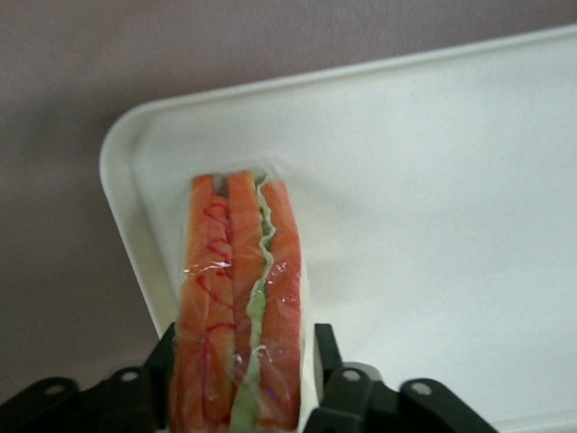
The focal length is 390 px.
**Which is nearer to us in this shot, the wrapped sandwich located at (240, 312) or the spot at pixel (463, 206)?**
The wrapped sandwich located at (240, 312).

**Which is nearer to us in this shot, the spot at pixel (418, 289) or the spot at pixel (459, 132)?**
The spot at pixel (459, 132).

**Which is nearer to us in this shot, the spot at pixel (295, 12) or the spot at pixel (85, 213)?**
The spot at pixel (295, 12).

**Which is nearer to us in this shot, the spot at pixel (87, 73) or the spot at pixel (408, 348)?**
The spot at pixel (87, 73).

**If you stretched a string from the wrapped sandwich located at (240, 312) straight to the spot at pixel (87, 73), how long would it be?**
About 5.1 inches.

**What's the length of the vector from the spot at pixel (463, 206) to the spot at pixel (85, 213)?**
About 7.8 inches.

